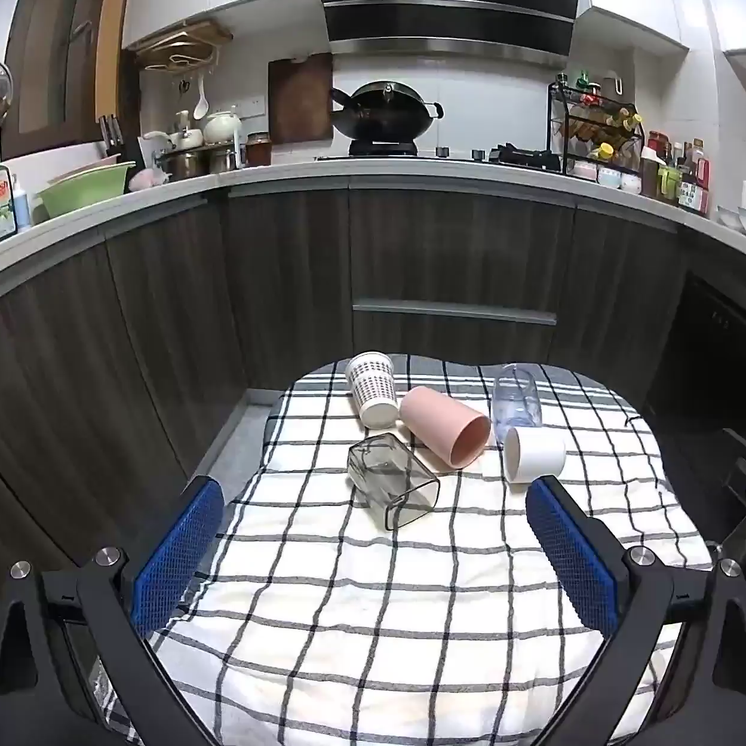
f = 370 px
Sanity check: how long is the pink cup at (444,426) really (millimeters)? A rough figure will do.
Around 124 mm long.
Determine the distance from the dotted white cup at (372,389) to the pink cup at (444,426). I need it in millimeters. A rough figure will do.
Approximately 118 mm.
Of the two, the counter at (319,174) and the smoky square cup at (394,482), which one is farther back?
The counter is further away.
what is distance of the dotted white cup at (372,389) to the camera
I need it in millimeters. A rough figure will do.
Close to 497 mm.
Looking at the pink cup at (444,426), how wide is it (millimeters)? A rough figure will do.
About 70 mm, judging by the image.
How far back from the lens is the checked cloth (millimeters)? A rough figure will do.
Approximately 301 mm.
